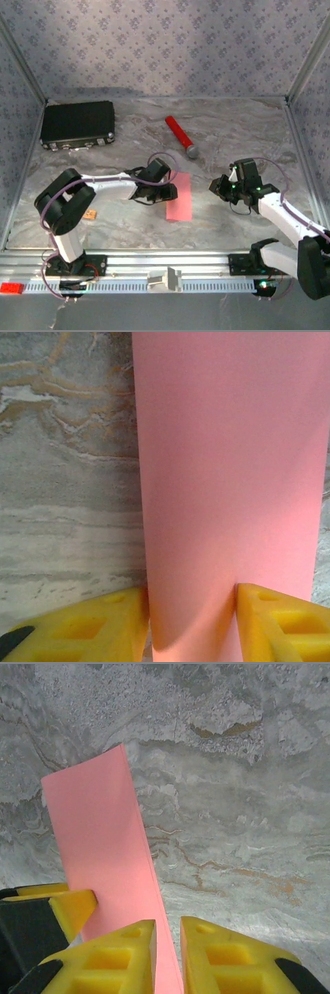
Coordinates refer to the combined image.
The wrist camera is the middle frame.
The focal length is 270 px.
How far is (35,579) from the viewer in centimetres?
7.7

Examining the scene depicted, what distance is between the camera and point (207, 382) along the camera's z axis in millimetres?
81

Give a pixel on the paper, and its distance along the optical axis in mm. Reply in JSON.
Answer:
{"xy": [230, 469], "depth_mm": 91}

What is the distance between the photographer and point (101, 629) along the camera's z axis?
0.211ft

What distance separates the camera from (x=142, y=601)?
89 mm

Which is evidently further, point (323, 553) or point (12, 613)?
point (323, 553)

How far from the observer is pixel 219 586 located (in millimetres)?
94

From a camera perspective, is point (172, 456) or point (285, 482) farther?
point (285, 482)

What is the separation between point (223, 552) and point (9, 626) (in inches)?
2.66

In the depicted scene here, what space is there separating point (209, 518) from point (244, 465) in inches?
0.91

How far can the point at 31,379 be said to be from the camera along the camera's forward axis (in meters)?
0.07

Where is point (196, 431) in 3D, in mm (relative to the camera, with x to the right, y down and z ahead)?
(10, -20, 82)

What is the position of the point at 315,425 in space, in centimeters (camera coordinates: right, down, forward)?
(6.3, -3.0, 10.9)

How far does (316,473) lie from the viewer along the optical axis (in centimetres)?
11.5

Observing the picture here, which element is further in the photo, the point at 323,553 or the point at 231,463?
the point at 323,553

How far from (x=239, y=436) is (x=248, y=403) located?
0.01 m

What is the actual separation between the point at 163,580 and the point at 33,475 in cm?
4.9

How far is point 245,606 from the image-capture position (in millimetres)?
79
